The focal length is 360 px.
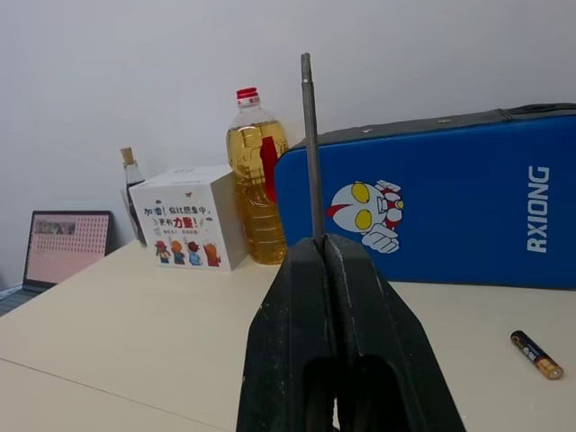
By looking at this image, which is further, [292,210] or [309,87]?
[292,210]

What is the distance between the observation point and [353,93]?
51.8 centimetres

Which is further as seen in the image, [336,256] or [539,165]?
[539,165]

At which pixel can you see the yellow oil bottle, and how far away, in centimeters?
[256,188], 52.8 centimeters

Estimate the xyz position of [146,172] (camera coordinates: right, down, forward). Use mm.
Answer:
(-290, -91, 745)

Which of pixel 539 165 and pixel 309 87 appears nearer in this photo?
pixel 309 87

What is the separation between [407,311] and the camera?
0.223 feet

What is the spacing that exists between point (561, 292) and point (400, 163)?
0.221 meters

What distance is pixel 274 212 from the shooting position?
528 mm

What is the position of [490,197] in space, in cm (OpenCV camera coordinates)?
(21.7, -1.9, 37.0)

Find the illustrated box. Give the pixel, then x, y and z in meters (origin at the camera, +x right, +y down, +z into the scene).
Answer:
[190,217], at (-0.147, 0.002, 0.555)

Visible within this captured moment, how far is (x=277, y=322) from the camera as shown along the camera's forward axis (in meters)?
0.065

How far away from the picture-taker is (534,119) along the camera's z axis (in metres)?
0.336

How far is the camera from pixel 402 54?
1.572 feet

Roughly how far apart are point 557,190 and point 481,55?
0.205 metres

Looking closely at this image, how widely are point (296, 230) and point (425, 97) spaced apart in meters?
0.252

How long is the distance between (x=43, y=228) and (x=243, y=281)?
2.482ft

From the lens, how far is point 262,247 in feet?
1.825

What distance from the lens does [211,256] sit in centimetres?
56.9
